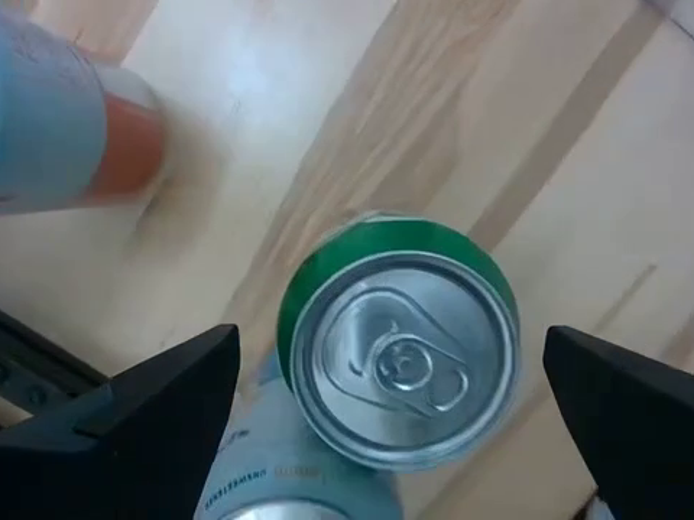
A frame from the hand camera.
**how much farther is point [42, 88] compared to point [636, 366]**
Looks like 42 millimetres.

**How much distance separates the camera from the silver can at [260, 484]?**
The depth is 118 millimetres.

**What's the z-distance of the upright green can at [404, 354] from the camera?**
It's about 111 millimetres away.

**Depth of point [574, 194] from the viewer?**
It's about 224 millimetres away.

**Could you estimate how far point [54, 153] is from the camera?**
Estimated at 135 millimetres.

